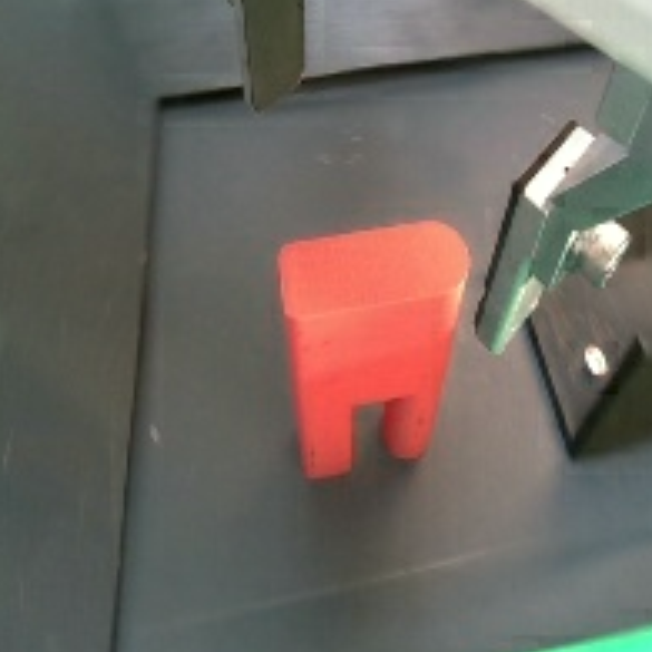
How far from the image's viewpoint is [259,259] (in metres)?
0.304

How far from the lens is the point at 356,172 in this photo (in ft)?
1.085

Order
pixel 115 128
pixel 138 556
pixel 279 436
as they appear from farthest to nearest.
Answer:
pixel 115 128, pixel 279 436, pixel 138 556

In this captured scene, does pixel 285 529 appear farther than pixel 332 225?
No

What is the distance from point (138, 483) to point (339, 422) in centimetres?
10.2

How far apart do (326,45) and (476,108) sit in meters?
0.109

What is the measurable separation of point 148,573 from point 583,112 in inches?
13.36

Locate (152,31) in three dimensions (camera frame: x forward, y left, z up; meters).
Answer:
(0.344, 0.116, 0.148)

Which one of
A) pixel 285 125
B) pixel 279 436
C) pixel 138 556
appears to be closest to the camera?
pixel 138 556

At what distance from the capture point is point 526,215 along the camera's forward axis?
10.2 centimetres

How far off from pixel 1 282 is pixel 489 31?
0.322 m

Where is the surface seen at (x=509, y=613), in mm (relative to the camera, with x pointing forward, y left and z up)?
(221, -77, -90)

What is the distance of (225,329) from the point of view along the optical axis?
0.931 ft

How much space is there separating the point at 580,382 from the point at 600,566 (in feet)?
0.213

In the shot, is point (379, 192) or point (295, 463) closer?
point (295, 463)

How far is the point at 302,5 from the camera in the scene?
0.151 m

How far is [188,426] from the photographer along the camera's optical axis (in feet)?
0.857

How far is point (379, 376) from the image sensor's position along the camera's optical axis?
0.639 feet

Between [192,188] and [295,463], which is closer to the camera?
[295,463]

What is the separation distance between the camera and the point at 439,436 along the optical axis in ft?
0.836

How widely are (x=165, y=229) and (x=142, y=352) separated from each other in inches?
2.53

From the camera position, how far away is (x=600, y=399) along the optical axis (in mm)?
217

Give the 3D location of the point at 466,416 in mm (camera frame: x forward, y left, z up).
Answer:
(259, -70, -33)
